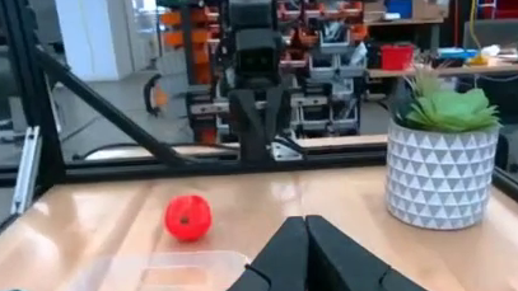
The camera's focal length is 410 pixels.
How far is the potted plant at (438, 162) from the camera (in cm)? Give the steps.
Physical size ≈ 16.9 cm
Edge pixels: (428, 228), (449, 90)
Size in pixels = sqrt((449 - 428)^2 + (228 - 90)^2) = 140 px
Depth = focal length * physical size / size in pixels = 410 * 16.9 / 140 = 49.5 cm
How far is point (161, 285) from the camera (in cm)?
43.5
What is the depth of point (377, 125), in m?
3.254
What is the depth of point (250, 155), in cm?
72.5
